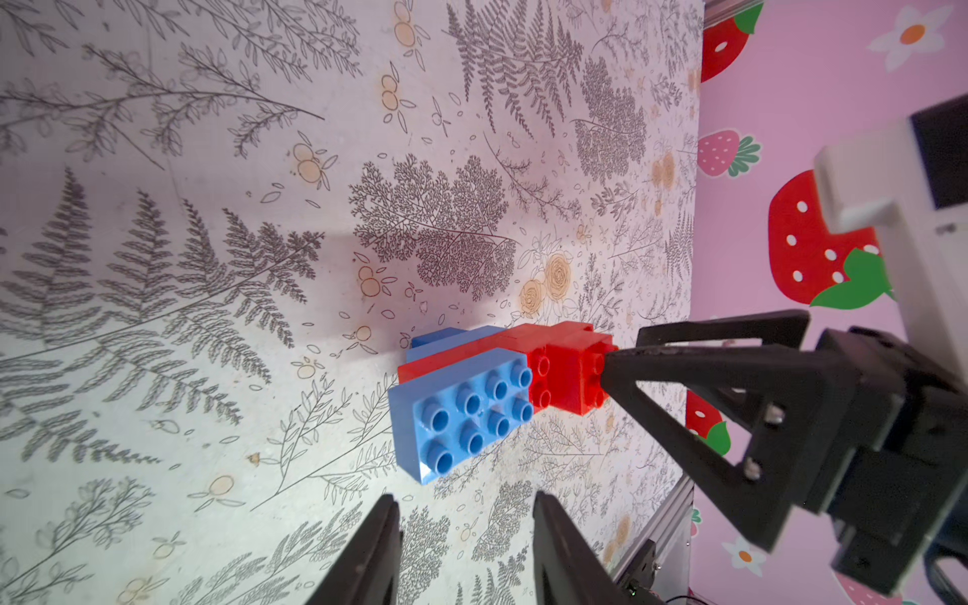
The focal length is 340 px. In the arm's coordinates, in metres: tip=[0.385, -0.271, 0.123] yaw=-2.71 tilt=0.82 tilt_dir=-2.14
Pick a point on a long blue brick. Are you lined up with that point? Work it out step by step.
Long blue brick: at (466, 419)
Where the gripper would land if lowered vertically: (402, 458)
Error right in the image ~ 0.025 m
Error up in the image ~ 0.009 m
Image right, in the arm's axes = (cos(yaw), sin(yaw)) = (cos(-2.71), sin(-2.71)) = (-0.908, -0.418)
Image up, in the arm's axes = (-sin(yaw), cos(yaw)) = (0.418, -0.908)
Move = error right * image right + error up * image up = 0.025 * (-0.908, -0.418) + 0.009 * (0.418, -0.908) = (-0.019, -0.019) m
Goal = tip + move = (0.385, -0.271) + (-0.019, -0.019) = (0.366, -0.290) m
Distance to move = sqrt((-0.019)**2 + (-0.019)**2) = 0.027 m
Lined up (within 0.02 m)? 0.027 >= 0.02, so no
